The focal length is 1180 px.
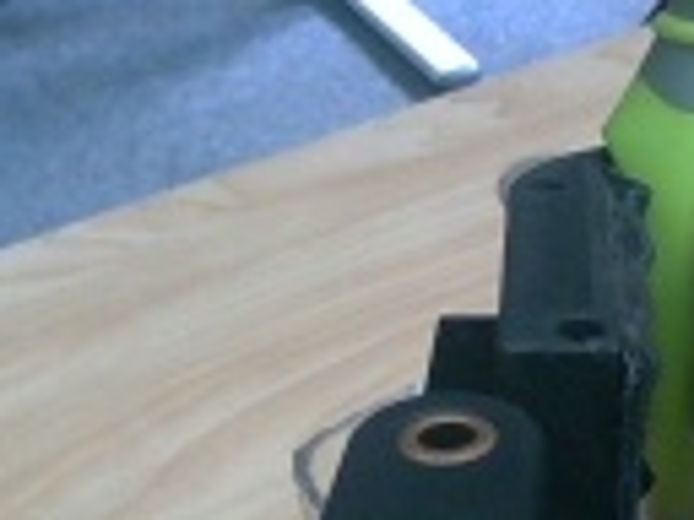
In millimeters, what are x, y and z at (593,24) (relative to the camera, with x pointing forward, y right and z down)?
(1732, 374, -357)

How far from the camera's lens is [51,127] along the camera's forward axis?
5.203ft

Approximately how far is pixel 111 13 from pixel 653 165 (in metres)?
1.787

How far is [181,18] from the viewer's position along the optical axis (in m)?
1.794

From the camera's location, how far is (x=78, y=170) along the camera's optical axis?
1506 mm

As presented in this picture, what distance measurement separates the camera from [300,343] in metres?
0.408

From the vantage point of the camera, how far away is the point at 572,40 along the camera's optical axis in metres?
1.696

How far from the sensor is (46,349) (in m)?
0.415

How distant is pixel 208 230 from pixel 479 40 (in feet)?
4.286

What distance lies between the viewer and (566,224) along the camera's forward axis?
0.094m

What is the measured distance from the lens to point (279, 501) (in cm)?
35.8

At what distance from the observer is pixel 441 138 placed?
0.499 meters

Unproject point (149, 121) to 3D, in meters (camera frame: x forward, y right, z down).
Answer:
(1.584, -0.247, -0.181)

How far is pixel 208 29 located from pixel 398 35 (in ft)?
0.957

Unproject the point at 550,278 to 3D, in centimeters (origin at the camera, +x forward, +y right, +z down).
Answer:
(8.6, 1.5, 0.1)
